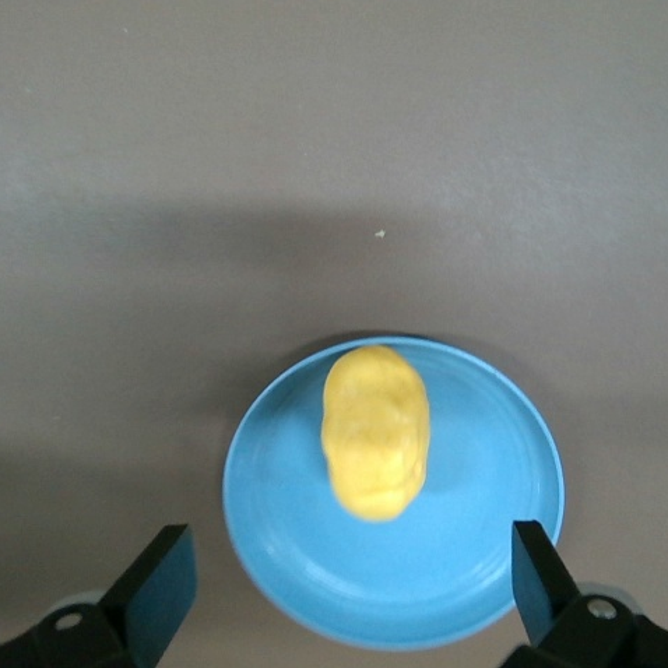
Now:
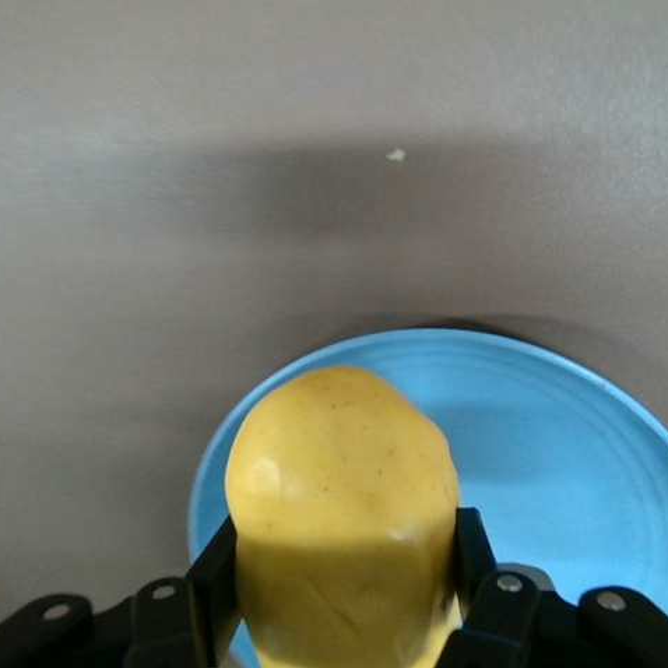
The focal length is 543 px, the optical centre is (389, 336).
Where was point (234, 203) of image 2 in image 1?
[271, 252]
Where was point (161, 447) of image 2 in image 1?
[193, 418]
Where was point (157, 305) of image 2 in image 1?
[206, 316]
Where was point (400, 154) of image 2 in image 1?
[381, 232]
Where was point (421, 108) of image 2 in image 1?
[396, 207]
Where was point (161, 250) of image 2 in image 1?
[215, 279]
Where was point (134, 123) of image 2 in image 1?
[208, 196]
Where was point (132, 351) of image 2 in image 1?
[182, 347]
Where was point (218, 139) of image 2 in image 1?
[266, 212]
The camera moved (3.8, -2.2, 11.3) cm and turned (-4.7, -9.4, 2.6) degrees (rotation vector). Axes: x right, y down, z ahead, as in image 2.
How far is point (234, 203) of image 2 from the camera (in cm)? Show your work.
In image 1: (271, 252)
Lens distortion: small
Corrected for the turn = (271, 252) rotated by (4.7, 9.4, -2.6) degrees = (356, 211)
Shift in x = 356 - 234 = 122 px
Pixels from centre = 356 - 389 = -33 px
Depth = (focal length * move right - pixels from centre * move ahead) / shift = (543 * 3.8 - (-33) * 11.3) / 122 = (2063.4 - (-372.9)) / 122 = 2436.3 / 122 = 20.0 cm
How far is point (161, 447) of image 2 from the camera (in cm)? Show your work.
In image 1: (193, 418)
Lens distortion: small
Corrected for the turn = (193, 418) rotated by (4.7, 9.4, -2.6) degrees = (293, 377)
Shift in x = 293 - 161 = 132 px
Pixels from centre = 293 - 389 = -96 px
Depth = (focal length * move right - pixels from centre * move ahead) / shift = (543 * 3.8 - (-96) * 11.3) / 132 = (2063.4 - (-1084.8)) / 132 = 3148.2 / 132 = 23.8 cm
